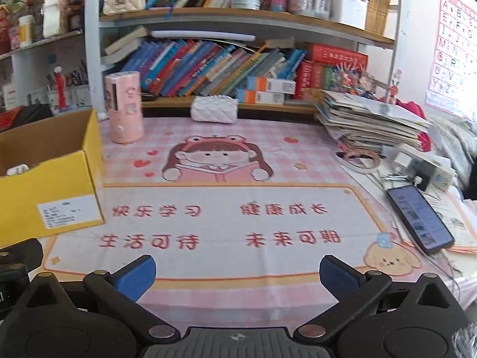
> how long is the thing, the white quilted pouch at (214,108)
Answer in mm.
125 mm
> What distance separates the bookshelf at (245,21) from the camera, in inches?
26.1 in
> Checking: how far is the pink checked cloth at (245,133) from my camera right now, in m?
0.632 m
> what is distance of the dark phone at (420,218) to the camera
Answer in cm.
35.8 cm
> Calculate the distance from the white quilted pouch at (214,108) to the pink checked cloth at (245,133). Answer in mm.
109 mm
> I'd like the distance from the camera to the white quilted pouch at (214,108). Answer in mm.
644 mm
